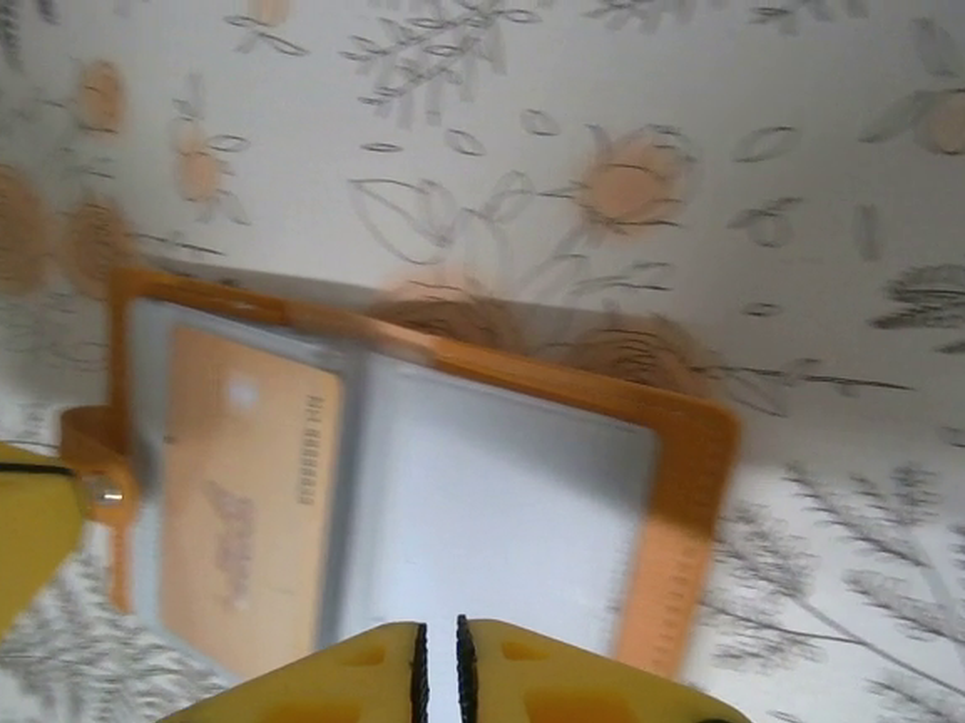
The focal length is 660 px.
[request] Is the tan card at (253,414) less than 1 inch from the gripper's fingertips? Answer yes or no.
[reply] No.
